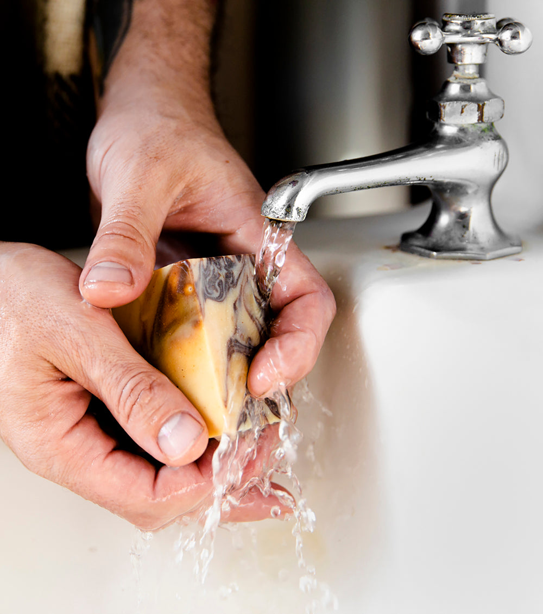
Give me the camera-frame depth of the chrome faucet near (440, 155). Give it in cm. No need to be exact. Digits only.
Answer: 42
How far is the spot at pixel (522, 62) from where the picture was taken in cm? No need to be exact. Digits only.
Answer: 48
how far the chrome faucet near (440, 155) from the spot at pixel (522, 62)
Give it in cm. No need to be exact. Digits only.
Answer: 9
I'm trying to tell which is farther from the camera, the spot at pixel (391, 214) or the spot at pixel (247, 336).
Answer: spot at pixel (391, 214)
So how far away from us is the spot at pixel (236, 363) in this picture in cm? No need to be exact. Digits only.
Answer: 36
